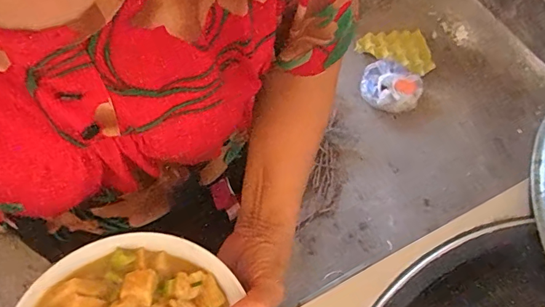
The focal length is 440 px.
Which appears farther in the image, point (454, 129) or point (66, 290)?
point (454, 129)

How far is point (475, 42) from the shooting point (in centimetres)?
146.6

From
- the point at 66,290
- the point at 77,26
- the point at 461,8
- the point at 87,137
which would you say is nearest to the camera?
the point at 77,26

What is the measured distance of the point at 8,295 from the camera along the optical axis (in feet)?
3.730

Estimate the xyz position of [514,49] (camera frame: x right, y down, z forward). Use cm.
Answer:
(79.5, -34.3, 143.1)

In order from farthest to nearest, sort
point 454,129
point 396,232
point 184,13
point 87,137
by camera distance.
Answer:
point 454,129, point 396,232, point 87,137, point 184,13

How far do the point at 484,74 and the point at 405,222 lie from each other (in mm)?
586

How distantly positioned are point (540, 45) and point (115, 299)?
148.8 cm

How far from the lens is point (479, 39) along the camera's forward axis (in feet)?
4.820

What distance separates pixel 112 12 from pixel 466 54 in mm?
1467

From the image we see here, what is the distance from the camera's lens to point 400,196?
1.250m

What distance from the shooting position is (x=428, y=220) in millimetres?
1205

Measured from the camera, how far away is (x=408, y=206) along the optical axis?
123.3cm

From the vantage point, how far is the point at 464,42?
1.469 m

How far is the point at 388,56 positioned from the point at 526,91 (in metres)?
0.449

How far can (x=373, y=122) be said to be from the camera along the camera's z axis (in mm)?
1341

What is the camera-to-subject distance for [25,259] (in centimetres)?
118.2

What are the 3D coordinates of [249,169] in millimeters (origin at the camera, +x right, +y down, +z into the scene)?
(-21, 15, 404)

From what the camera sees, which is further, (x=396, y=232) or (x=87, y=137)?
(x=396, y=232)

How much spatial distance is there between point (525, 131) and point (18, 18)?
1.410 meters

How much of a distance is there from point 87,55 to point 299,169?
225mm

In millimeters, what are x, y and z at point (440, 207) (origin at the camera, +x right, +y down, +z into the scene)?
(469, 150, 1216)

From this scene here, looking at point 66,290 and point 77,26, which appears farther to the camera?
point 66,290
